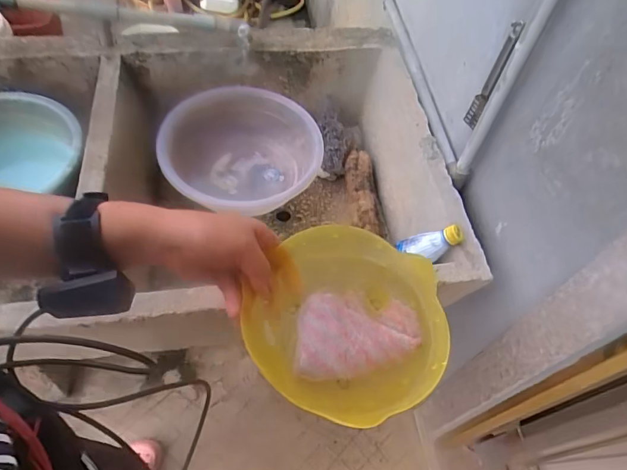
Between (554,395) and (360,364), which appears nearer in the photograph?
(360,364)

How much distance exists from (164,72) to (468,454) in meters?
1.242

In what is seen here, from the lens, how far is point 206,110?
1.155 metres

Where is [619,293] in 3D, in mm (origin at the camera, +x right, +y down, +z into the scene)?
(375, 72, 555)

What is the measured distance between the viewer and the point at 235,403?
1320 millimetres

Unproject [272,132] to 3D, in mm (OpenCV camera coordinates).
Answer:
(-105, -261, 1157)

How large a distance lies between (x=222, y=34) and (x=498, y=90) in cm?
60.1

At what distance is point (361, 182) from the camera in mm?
1008

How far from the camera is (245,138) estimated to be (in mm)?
1171

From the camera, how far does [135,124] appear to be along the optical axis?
104.5 cm

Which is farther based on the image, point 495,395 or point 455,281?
point 495,395

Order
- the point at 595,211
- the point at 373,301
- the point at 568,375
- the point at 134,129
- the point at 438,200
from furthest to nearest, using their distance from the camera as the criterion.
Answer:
the point at 134,129 > the point at 438,200 > the point at 568,375 > the point at 595,211 > the point at 373,301

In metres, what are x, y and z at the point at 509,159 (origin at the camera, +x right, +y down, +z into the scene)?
(0.325, -0.126, 0.750)

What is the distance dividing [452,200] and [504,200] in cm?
8.6

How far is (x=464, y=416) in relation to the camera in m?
0.989

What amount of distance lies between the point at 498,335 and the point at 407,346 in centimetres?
48.4

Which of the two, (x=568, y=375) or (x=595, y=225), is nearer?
(x=595, y=225)

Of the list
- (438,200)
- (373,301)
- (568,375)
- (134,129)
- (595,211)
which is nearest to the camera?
(373,301)

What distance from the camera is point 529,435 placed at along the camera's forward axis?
1022mm

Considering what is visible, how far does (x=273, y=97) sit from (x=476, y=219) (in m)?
0.549

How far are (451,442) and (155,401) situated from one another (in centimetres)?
79.9

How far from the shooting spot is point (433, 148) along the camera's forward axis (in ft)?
2.961

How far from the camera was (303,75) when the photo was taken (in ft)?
3.551
